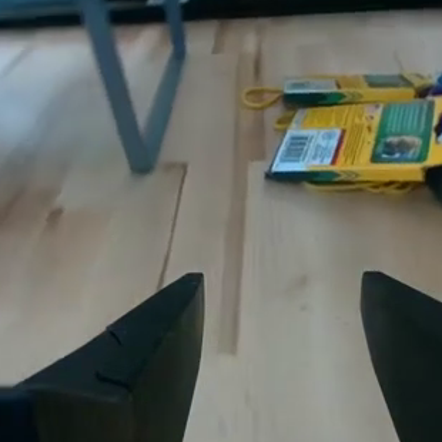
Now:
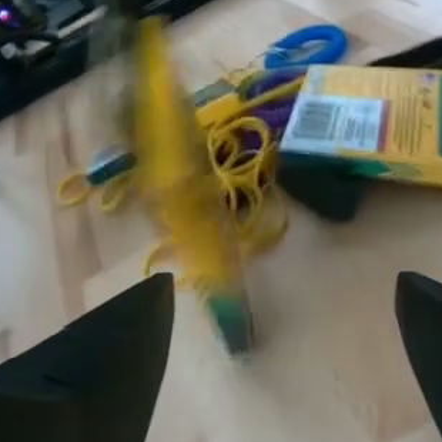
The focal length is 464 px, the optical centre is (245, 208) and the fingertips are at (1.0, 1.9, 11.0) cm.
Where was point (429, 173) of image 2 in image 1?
out of view
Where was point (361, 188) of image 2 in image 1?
out of view
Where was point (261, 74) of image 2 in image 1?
[434, 85]
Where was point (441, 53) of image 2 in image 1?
out of view
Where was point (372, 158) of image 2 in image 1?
out of view
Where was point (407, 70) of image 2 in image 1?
out of view
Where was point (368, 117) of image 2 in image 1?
out of view
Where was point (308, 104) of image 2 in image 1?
out of view
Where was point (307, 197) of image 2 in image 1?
[433, 182]
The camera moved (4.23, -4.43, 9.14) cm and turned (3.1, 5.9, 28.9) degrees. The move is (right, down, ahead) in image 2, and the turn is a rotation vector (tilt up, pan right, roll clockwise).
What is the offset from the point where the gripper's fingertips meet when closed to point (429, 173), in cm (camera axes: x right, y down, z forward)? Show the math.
In image 1: out of view, so can't triangulate
Depth by eye ≈ 18.4 cm
Right of the camera = (x - centre x) * depth / focal length = (429 - 245) * 18.4 / 464 = 7.3 cm
Down from the camera = (y - centre y) * depth / focal length = (173 - 208) * 18.4 / 464 = -1.4 cm
From the fingertips = (right, down, depth) - fingertips = (7.3, -1.4, 18.4) - (1.0, 1.9, 11.0) = (6.3, -3.3, 7.4) cm
If I closed now, would that point be between the fingertips? no
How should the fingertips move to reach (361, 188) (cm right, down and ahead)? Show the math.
In image 1: out of view, so can't triangulate
Depth by eye ≈ 20.1 cm
Right of the camera = (x - centre x) * depth / focal length = (361 - 245) * 20.1 / 464 = 5.0 cm
Down from the camera = (y - centre y) * depth / focal length = (188 - 208) * 20.1 / 464 = -0.9 cm
From the fingertips = (right, down, depth) - fingertips = (5.0, -0.9, 20.1) - (1.0, 1.9, 11.0) = (4.0, -2.8, 9.1) cm
If I closed now, would that point be between the fingertips? no
